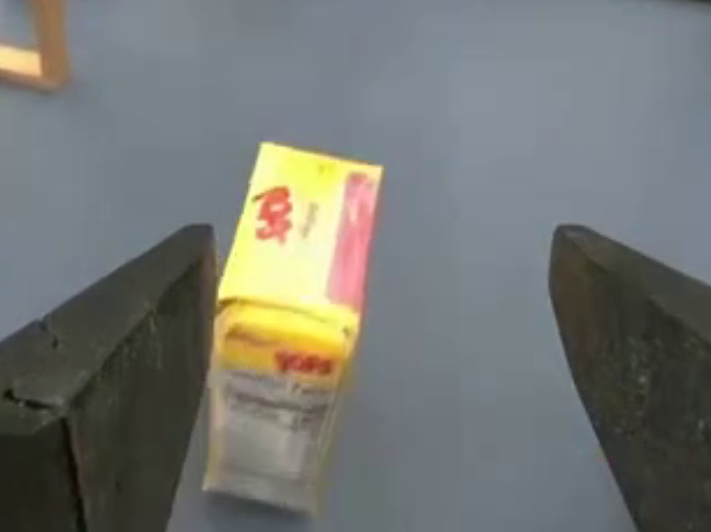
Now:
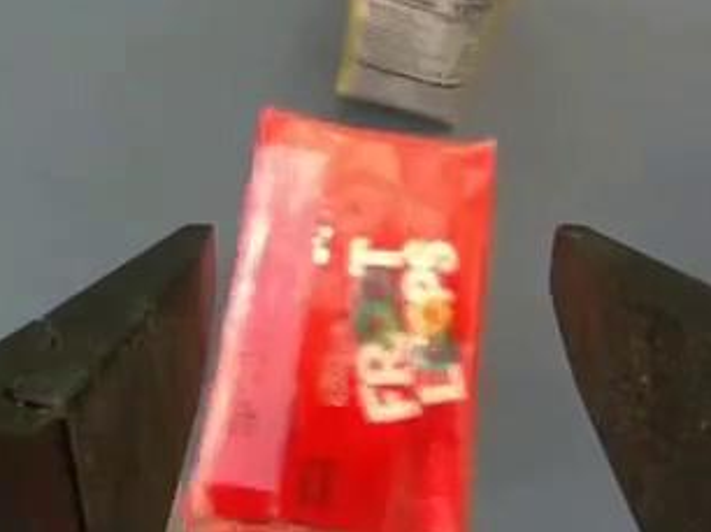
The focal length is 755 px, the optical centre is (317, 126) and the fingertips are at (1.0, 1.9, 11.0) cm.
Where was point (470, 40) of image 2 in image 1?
[310, 443]
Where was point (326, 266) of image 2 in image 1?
out of view
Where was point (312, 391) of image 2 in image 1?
out of view
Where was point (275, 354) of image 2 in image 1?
out of view
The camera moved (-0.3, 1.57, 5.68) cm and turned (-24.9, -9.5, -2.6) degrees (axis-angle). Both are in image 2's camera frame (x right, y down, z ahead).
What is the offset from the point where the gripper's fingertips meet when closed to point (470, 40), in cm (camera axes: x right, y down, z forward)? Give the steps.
In image 1: (310, 443)
Lens distortion: small
With the camera's turn undone = (310, 443) rotated by (24.9, 9.5, 2.6) degrees = (427, 101)
Shift in y = 101 - 40 = 61 px
Pixels from centre = 101 - 126 = -25 px
Depth = (focal length * move down - pixels from centre * move ahead) / shift = (755 * 1.57 - (-25) * 5.68) / 61 = (1185.35 - (-142)) / 61 = 1327.35 / 61 = 21.8 cm
Right of the camera = (x - centre x) * depth / focal length = (470 - 317) * 21.8 / 755 = 4.4 cm
Down from the camera = (y - centre y) * depth / focal length = (40 - 126) * 21.8 / 755 = -2.5 cm
Offset = (right, down, depth) - fingertips = (4.4, -2.5, 21.8) - (1.0, 1.9, 11.0) = (3.4, -4.4, 10.8) cm
Would the fingertips close on that exact spot? no
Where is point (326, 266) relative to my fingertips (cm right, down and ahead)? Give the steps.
In image 1: out of view, so can't triangulate
Depth: about 12.8 cm
Right of the camera = (x - centre x) * depth / focal length = (326 - 317) * 12.8 / 755 = 0.2 cm
Down from the camera = (y - centre y) * depth / focal length = (266 - 126) * 12.8 / 755 = 2.4 cm
Offset = (right, down, depth) - fingertips = (0.2, 2.4, 12.8) - (1.0, 1.9, 11.0) = (-0.8, 0.5, 1.8) cm
Would the fingertips close on that exact spot? no
